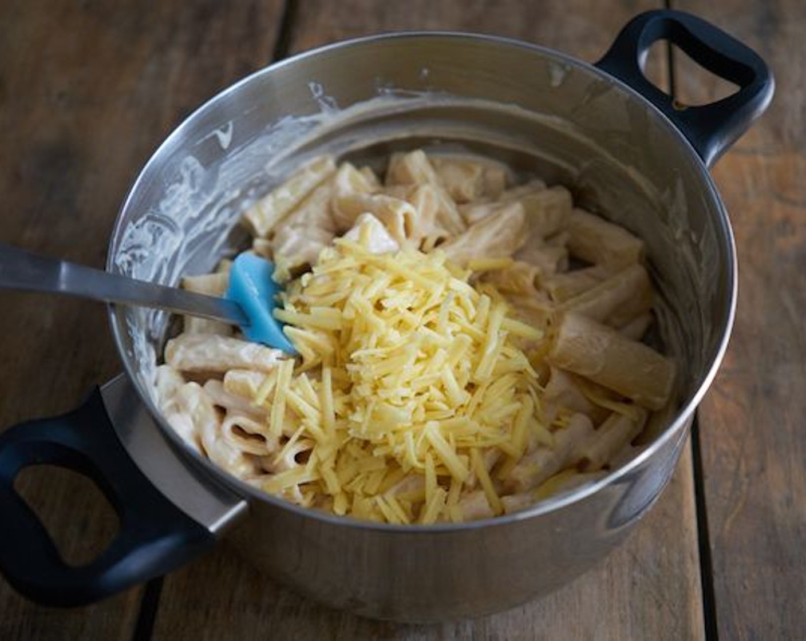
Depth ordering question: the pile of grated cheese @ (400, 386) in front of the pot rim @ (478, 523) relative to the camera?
no
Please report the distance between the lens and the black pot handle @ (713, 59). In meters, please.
roughly 0.586 m
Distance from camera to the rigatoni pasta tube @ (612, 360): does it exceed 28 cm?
yes
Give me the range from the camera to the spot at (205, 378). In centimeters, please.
roughly 59.6 cm
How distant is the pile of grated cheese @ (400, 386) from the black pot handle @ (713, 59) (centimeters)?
roughly 17.3 cm
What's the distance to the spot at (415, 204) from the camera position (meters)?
roughly 0.626 m
